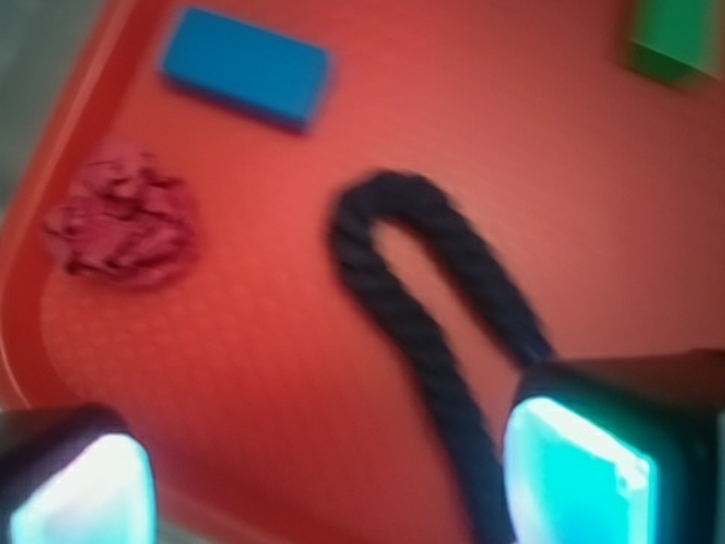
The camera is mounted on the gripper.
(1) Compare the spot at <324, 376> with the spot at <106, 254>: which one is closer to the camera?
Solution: The spot at <106, 254>
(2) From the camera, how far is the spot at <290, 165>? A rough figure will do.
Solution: 19 cm
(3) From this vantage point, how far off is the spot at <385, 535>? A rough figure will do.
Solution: 17 cm
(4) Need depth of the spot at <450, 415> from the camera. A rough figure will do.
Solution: 17 cm
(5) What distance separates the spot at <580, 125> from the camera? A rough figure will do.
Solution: 19 cm
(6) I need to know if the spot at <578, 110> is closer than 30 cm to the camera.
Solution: Yes
